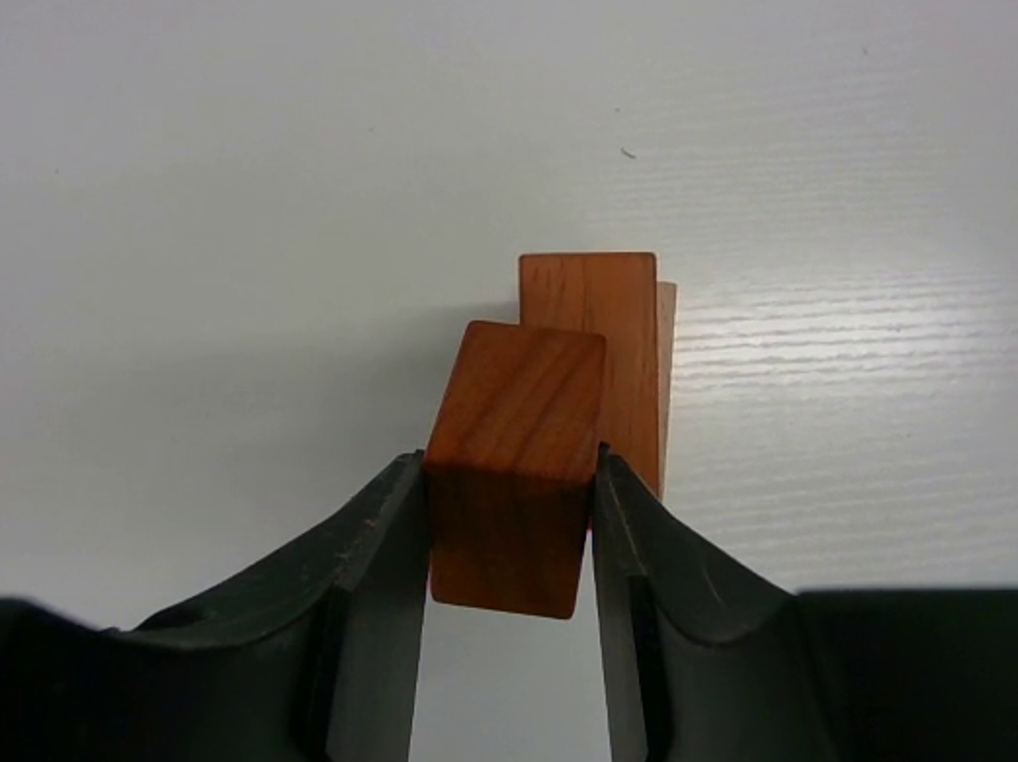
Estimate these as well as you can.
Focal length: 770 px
Width across the reddish-brown wooden block @ [512, 446], please.
Around 0.029 m

Tell me the actual length of the reddish-brown wooden block @ [512, 446].
Around 0.057 m

